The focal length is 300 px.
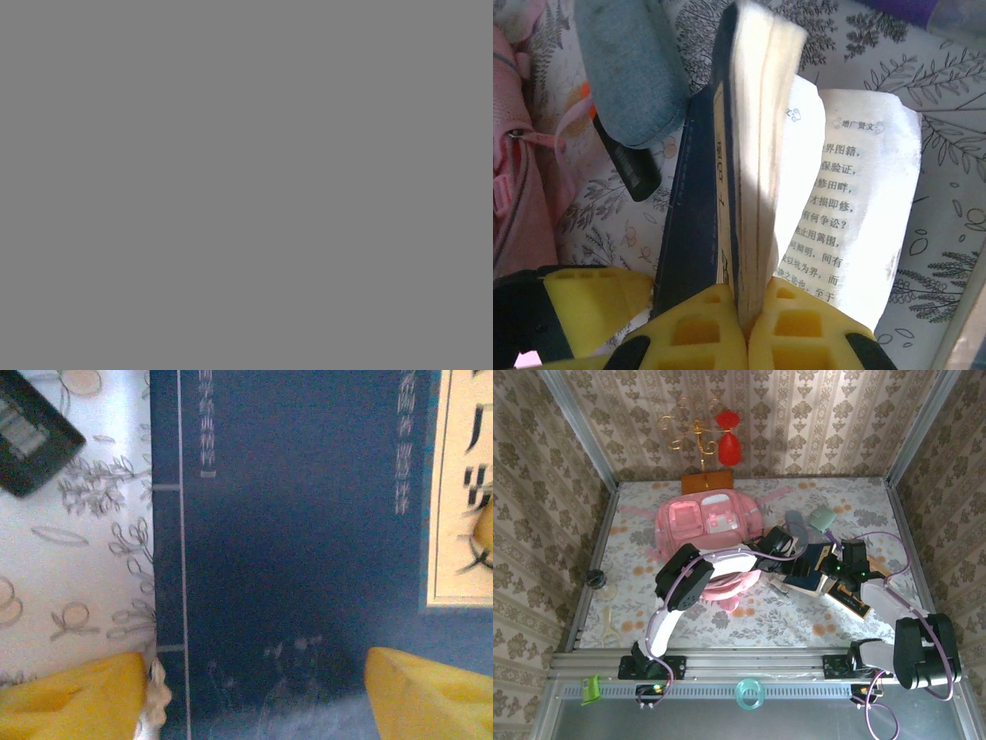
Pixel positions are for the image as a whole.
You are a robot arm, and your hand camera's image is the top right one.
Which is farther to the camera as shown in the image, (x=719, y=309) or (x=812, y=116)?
(x=812, y=116)

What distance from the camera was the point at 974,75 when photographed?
11.8cm

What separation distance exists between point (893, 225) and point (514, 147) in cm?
28.0

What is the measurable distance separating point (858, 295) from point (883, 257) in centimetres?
1.8

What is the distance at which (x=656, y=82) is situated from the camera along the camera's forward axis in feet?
0.55

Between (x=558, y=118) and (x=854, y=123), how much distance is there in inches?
10.60

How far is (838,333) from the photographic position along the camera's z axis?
0.06 meters

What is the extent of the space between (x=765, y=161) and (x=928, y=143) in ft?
0.31

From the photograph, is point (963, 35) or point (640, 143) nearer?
point (963, 35)

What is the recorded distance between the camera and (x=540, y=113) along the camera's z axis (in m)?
0.29

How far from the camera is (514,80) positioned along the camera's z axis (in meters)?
0.27

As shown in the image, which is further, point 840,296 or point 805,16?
point 805,16

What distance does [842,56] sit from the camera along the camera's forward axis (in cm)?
14.6

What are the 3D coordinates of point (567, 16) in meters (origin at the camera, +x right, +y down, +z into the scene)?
(-0.167, -0.160, 0.284)

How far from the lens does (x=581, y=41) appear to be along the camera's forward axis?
0.667 feet

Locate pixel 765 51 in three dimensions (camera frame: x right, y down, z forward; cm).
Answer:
(0.5, -2.8, 6.3)

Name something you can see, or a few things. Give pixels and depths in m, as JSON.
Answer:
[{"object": "blue book", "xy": [697, 230], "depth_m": 0.165}]

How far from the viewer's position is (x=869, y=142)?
115 mm
